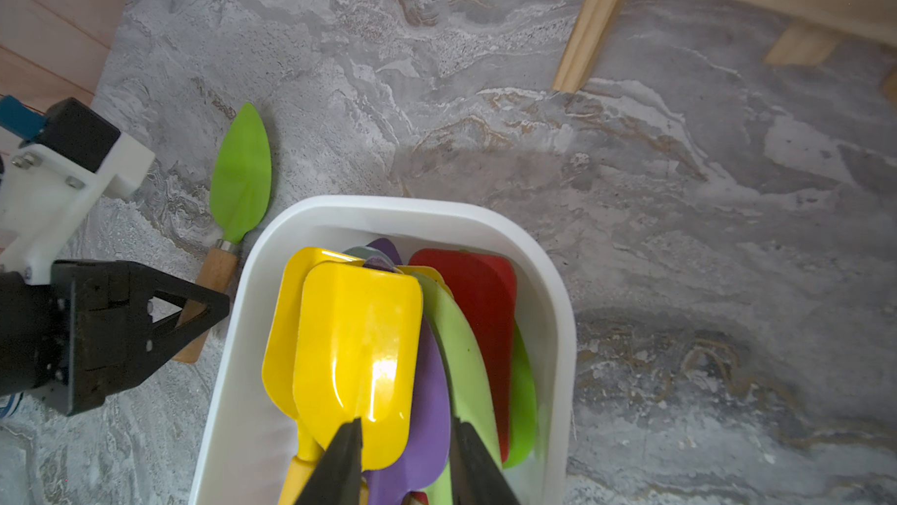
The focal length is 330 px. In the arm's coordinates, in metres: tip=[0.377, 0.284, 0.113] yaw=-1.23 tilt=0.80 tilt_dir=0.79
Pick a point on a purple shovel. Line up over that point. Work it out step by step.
Purple shovel: at (415, 469)
Spot straight below the gripper: (448, 415)
Error right in the picture ~ -0.016 m
Error up in the picture ~ -0.021 m
Picture right, in the arm's axes = (cos(yaw), sin(yaw)) = (cos(-1.23), sin(-1.23)) = (0.334, -0.942)
Picture up, in the arm's axes = (-sin(yaw), cos(yaw)) = (0.942, 0.334)
Move = error right * picture right + error up * picture up = -0.016 * (0.334, -0.942) + (-0.021) * (0.942, 0.334) = (-0.025, 0.008) m
Goal = tip + move = (0.377, 0.284) + (-0.025, 0.008) = (0.352, 0.292) m
Distance to move = sqrt((-0.025)**2 + 0.008**2) = 0.026 m
Lined up to begin with (within 0.02 m)? 0.026 >= 0.02, so no
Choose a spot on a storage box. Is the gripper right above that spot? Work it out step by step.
Storage box: at (248, 443)
Spot straight below the gripper: (448, 415)
Error right in the picture ~ -0.116 m
Error up in the picture ~ -0.025 m
Picture right, in the arm's axes = (cos(yaw), sin(yaw)) = (cos(-1.23), sin(-1.23)) = (0.334, -0.942)
Picture up, in the arm's axes = (-sin(yaw), cos(yaw)) = (0.942, 0.334)
Move = error right * picture right + error up * picture up = -0.116 * (0.334, -0.942) + (-0.025) * (0.942, 0.334) = (-0.062, 0.101) m
Goal = tip + move = (0.377, 0.284) + (-0.062, 0.101) = (0.315, 0.385) m
Distance to move = sqrt((-0.062)**2 + 0.101**2) = 0.119 m
Lined up (within 0.02 m)? 0.119 >= 0.02, so no
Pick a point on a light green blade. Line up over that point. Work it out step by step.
Light green blade: at (242, 168)
Spot straight below the gripper: (448, 415)
Error right in the picture ~ -0.194 m
Error up in the picture ~ 0.158 m
Picture right, in the arm's axes = (cos(yaw), sin(yaw)) = (cos(-1.23), sin(-1.23)) = (0.334, -0.942)
Picture up, in the arm's axes = (-sin(yaw), cos(yaw)) = (0.942, 0.334)
Move = error right * picture right + error up * picture up = -0.194 * (0.334, -0.942) + 0.158 * (0.942, 0.334) = (0.084, 0.236) m
Goal = tip + move = (0.377, 0.284) + (0.084, 0.236) = (0.461, 0.520) m
Distance to move = sqrt(0.084**2 + 0.236**2) = 0.251 m
Lined up to begin with (within 0.02 m)? 0.251 >= 0.02, so no
